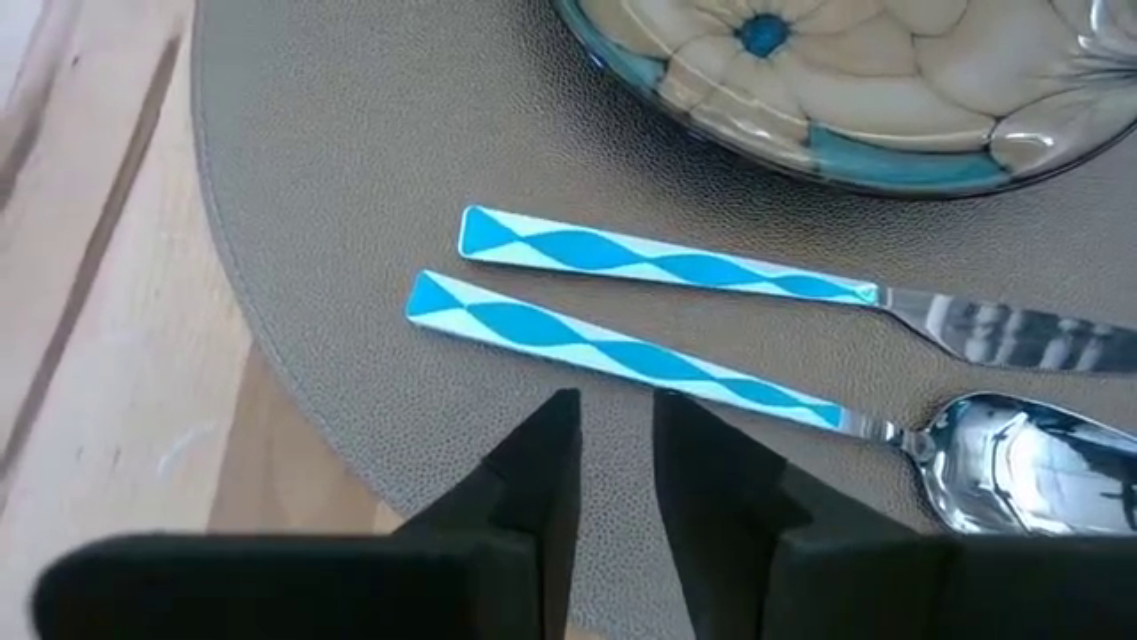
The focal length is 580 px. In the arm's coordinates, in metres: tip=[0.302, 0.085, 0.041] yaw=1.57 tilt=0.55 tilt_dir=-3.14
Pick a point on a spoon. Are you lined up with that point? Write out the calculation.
Spoon: pixel (620, 349)
Where the gripper would land: (604, 422)
Error right in the picture ≈ 0.004 m
Error up in the picture ≈ 0.021 m
Picture right, in the arm's axes = (cos(yaw), sin(yaw)) = (cos(1.57), sin(1.57)) = (0.001, 1.000)
Picture up, in the arm's axes = (-sin(yaw), cos(yaw)) = (-1.000, 0.001)
Move = error right × picture right + error up × picture up = 0.004 × (0.001, 1.000) + 0.021 × (-1.000, 0.001) = (-0.021, 0.004) m
Target = tip + move = (0.302, 0.085) + (-0.021, 0.004) = (0.281, 0.089) m
Length of the move = √((-0.021)² + 0.004²) = 0.021 m
Lined up (within 0.02 m)? 0.021 ≥ 0.02, so no
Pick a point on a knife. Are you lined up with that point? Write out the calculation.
Knife: pixel (675, 267)
Where the gripper would land: (604, 422)
Error right in the picture ≈ 0.021 m
Error up in the picture ≈ 0.044 m
Picture right, in the arm's axes = (cos(yaw), sin(yaw)) = (cos(1.57), sin(1.57)) = (0.001, 1.000)
Picture up, in the arm's axes = (-sin(yaw), cos(yaw)) = (-1.000, 0.001)
Move = error right × picture right + error up × picture up = 0.021 × (0.001, 1.000) + 0.044 × (-1.000, 0.001) = (-0.044, 0.021) m
Target = tip + move = (0.302, 0.085) + (-0.044, 0.021) = (0.258, 0.106) m
Length of the move = √((-0.044)² + 0.021²) = 0.049 m
Lined up (within 0.02 m)? 0.049 ≥ 0.02, so no
